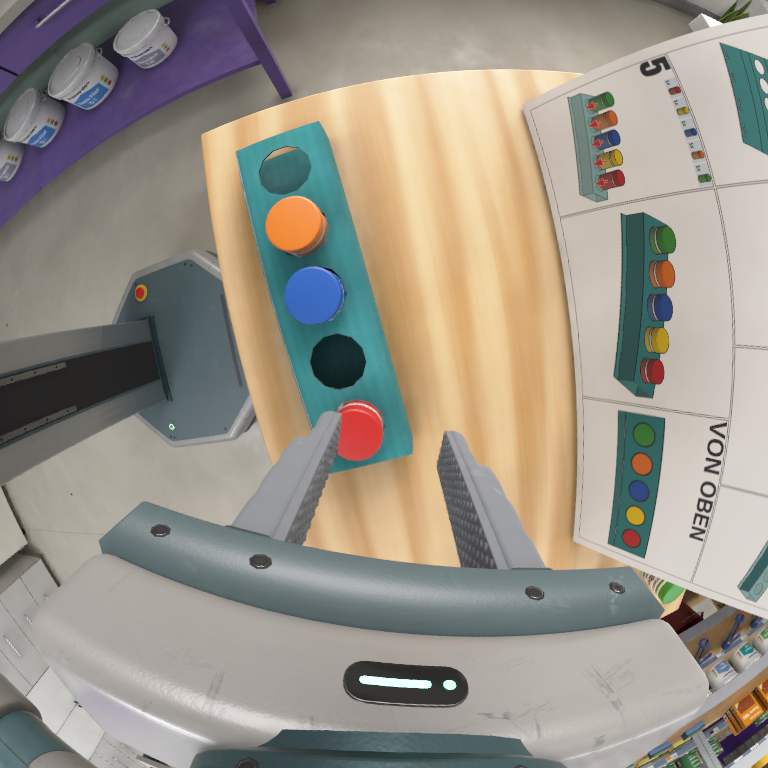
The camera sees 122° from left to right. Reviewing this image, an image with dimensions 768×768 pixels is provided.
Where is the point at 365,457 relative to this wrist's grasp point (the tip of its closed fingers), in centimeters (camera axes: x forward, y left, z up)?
(3.6, 1.6, -1.7)

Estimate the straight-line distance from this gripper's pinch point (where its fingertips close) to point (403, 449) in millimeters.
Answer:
62

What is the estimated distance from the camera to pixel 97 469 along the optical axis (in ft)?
4.210

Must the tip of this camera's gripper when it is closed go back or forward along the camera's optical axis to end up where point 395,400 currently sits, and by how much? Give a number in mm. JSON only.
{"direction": "forward", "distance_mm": 51}

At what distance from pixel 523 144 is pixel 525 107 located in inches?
1.42

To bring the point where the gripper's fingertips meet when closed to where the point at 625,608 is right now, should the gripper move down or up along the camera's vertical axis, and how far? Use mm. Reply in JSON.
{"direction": "down", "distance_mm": 18}

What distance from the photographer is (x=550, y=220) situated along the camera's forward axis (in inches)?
10.14

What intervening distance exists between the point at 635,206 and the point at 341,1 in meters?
1.553

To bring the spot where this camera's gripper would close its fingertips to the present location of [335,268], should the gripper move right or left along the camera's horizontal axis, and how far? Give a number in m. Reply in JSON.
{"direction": "left", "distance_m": 0.037}

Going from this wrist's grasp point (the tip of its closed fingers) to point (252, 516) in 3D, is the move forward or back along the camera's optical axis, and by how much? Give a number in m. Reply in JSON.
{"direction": "back", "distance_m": 0.112}

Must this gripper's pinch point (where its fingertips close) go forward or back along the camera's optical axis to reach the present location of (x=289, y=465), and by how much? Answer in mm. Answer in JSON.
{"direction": "back", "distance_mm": 76}

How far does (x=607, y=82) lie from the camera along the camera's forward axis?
0.521 ft

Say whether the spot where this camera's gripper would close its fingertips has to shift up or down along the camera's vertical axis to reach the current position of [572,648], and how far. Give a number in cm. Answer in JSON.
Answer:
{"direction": "down", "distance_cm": 1.6}

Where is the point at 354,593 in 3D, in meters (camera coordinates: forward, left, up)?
(0.061, 0.006, -0.040)

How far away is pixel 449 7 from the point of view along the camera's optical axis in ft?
2.731

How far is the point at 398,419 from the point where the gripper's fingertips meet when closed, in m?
0.055

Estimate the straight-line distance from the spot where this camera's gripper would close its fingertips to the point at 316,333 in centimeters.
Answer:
9.5

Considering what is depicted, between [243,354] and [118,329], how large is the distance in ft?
2.318

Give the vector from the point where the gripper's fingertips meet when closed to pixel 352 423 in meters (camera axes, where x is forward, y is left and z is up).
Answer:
(0.031, 0.024, 0.007)

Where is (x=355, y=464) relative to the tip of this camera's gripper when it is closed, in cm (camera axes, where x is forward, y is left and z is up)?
(6.3, 2.5, -2.8)
